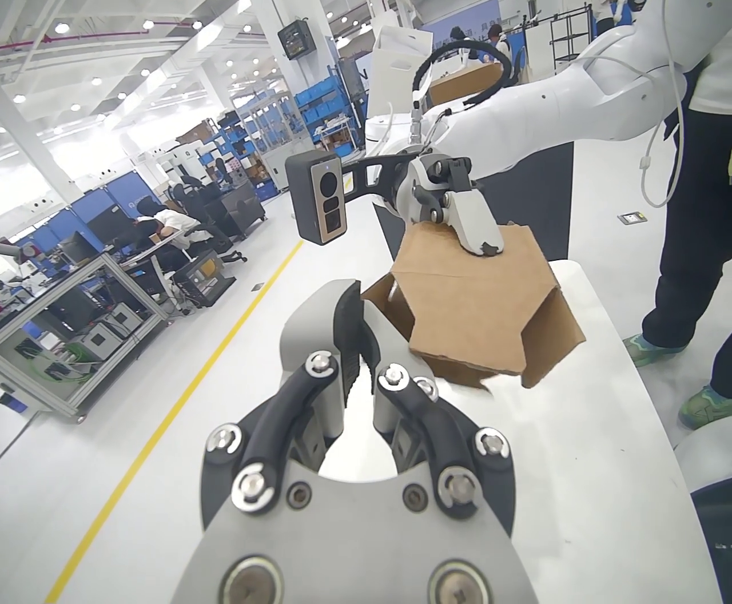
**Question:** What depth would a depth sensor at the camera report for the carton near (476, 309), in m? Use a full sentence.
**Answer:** The range from the camera to the carton near (476, 309) is 0.12 m.

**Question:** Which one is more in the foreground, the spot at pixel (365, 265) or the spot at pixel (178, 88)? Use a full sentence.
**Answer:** Comparing the spot at pixel (365, 265) and the spot at pixel (178, 88), the smaller distance from the camera belongs to the spot at pixel (365, 265).

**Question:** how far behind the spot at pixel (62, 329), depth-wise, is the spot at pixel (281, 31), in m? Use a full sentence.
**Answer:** The range offset of the spot at pixel (281, 31) beyond the spot at pixel (62, 329) is 3.13 m.

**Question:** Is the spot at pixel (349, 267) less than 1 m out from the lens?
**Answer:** no

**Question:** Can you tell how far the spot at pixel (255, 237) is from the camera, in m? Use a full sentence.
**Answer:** The camera sees the spot at pixel (255, 237) at a depth of 4.19 m.

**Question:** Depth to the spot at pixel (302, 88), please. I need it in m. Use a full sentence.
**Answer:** From where the picture was taken, the spot at pixel (302, 88) is about 6.27 m away.

